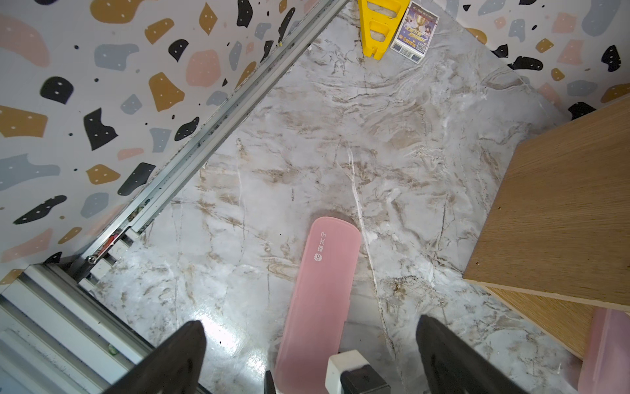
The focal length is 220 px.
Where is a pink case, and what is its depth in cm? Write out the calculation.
Pixel: (320, 301)
Opposite edges: (291, 301), (347, 315)
Apparent span = √((347 − 291)² + (315 − 301)²) = 58 px
Real span ≈ 8.0 cm
Distance from the camera = focal length × real span ÷ apparent span = 220 × 8.0 ÷ 58 = 30.3 cm
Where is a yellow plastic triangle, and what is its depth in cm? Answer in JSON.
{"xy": [377, 22], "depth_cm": 38.4}
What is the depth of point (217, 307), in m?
0.289
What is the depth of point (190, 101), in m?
0.326
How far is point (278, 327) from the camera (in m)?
0.296
